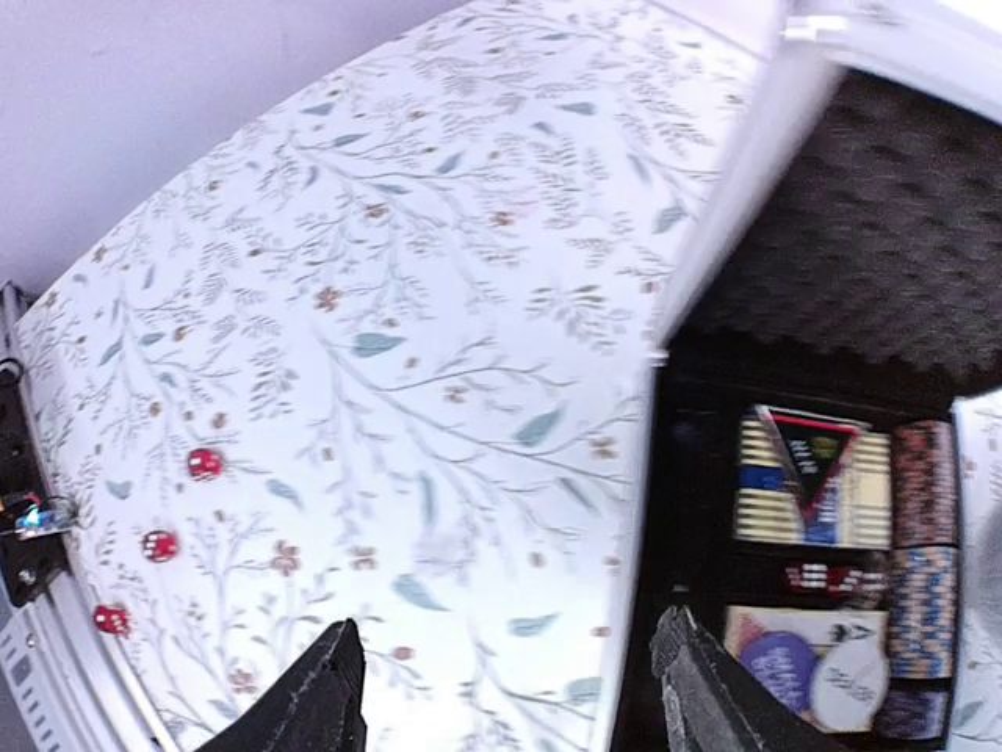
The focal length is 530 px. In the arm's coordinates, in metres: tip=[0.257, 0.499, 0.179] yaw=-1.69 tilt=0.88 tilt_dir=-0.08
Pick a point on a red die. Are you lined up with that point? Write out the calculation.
Red die: pixel (162, 547)
Spot straight below the gripper: (530, 622)
Offset right in the image ≈ -0.220 m
Offset up in the image ≈ 0.031 m
Image right, in the arm's axes = (cos(yaw), sin(yaw)) = (cos(-1.69), sin(-1.69)) = (-0.119, -0.993)
Image up, in the arm's axes = (-sin(yaw), cos(yaw)) = (0.993, -0.119)
Move = offset right * image right + offset up * image up = -0.220 * (-0.119, -0.993) + 0.031 * (0.993, -0.119) = (0.057, 0.215) m
Goal = tip + move = (0.257, 0.499) + (0.057, 0.215) = (0.314, 0.714) m
Distance to move = sqrt(0.057^2 + 0.215^2) = 0.222 m
Lined up (within 0.02 m)? 0.222 >= 0.02, so no
